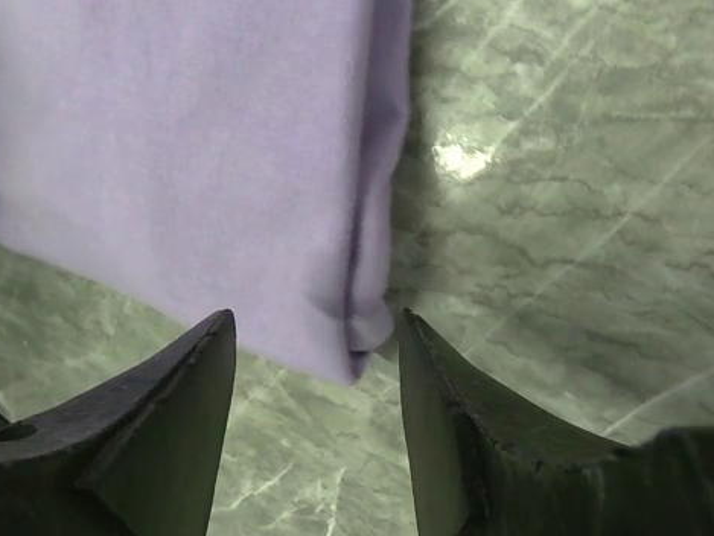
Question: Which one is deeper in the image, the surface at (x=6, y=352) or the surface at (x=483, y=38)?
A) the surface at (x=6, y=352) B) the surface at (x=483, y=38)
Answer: A

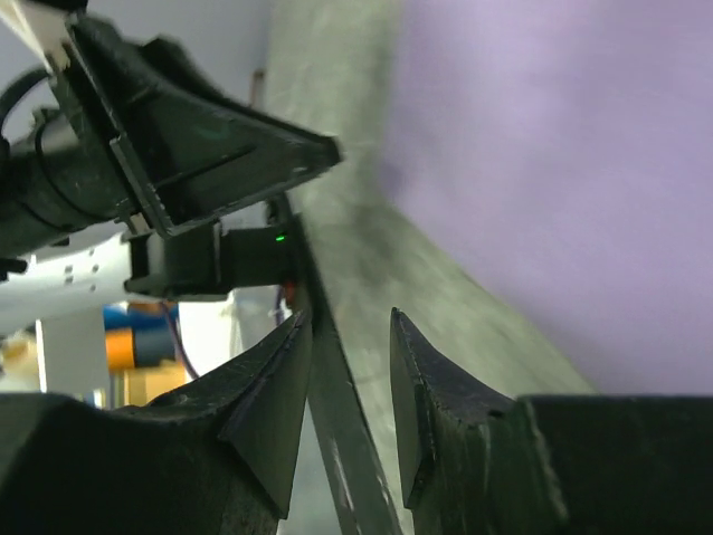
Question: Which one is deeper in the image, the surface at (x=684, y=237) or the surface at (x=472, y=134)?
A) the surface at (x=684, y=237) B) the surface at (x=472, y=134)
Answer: B

